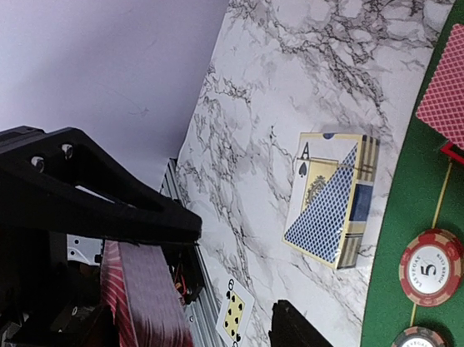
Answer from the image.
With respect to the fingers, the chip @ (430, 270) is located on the right.
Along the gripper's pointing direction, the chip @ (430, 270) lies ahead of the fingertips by 1.3 cm.
